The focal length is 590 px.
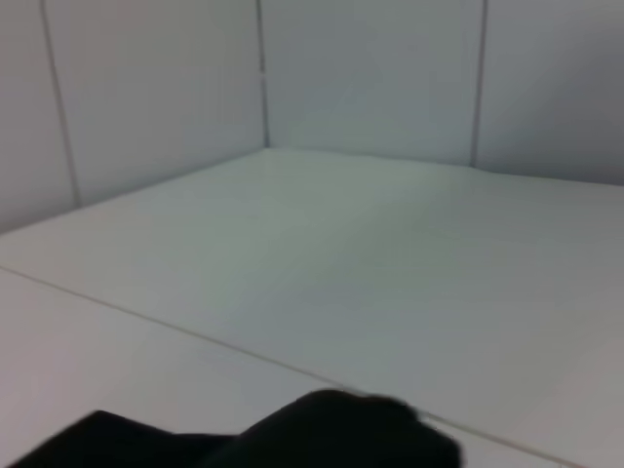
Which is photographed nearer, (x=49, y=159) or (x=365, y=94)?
(x=49, y=159)

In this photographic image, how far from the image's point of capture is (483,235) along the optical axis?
0.655 metres

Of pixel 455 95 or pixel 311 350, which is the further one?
pixel 455 95

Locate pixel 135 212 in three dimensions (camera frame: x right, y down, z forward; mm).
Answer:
(-249, -32, 807)

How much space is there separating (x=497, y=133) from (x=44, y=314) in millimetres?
656

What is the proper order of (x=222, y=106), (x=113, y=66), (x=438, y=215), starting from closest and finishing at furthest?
(x=438, y=215) → (x=113, y=66) → (x=222, y=106)

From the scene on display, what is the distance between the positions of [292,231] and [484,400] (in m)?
0.368

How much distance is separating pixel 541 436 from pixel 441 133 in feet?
2.130

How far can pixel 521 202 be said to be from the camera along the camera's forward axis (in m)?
0.765

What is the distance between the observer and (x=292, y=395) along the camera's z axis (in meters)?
0.392

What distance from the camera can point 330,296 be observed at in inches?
20.80

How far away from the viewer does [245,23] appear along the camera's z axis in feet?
3.344

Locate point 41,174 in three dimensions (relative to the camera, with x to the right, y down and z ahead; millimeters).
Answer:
(-373, -83, 803)

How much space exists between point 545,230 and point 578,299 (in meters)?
0.175

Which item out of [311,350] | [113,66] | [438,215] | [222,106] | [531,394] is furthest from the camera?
[222,106]

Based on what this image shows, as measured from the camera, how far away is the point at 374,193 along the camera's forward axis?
0.836 meters

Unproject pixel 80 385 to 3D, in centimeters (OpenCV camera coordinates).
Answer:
(-16.6, 10.5, 41.7)

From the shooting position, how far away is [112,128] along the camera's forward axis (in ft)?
2.852

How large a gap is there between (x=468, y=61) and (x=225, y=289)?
20.90 inches

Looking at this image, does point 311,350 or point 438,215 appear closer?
point 311,350

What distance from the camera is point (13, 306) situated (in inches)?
21.46

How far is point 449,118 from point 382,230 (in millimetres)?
310

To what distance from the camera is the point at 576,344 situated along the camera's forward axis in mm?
435
